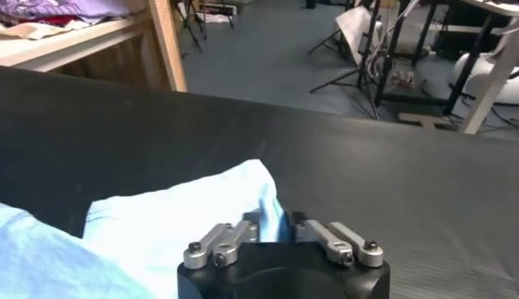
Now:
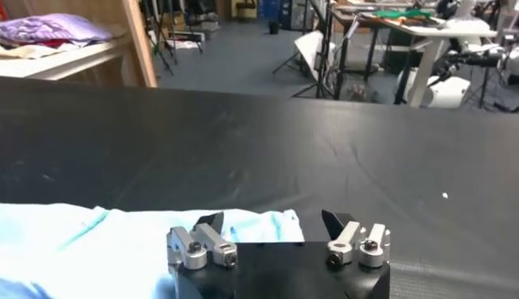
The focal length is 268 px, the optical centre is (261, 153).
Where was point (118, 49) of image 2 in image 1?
[137, 27]
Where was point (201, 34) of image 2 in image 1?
[233, 7]
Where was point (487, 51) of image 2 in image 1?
out of view
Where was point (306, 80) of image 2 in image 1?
[346, 63]
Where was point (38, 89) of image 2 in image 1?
[20, 86]
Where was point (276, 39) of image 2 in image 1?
[313, 14]
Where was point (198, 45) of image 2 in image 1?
[229, 19]
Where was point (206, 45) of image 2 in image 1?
[238, 19]
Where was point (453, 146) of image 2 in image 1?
out of view
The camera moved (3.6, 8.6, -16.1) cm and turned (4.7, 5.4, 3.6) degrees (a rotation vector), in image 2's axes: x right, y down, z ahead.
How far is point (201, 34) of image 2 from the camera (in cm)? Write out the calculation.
Same point in image 1: (233, 7)
Lens distortion: small
Without the rotation = (233, 7) rotated by (-4.7, -5.4, -3.6) degrees = (201, 35)
Shift in y = 35 - 34 = 1 px, too small to triangulate
Depth by eye ~ 445.8 cm
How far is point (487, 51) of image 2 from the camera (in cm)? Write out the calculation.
Same point in image 1: out of view, so can't triangulate
Depth by eye ~ 111.4 cm
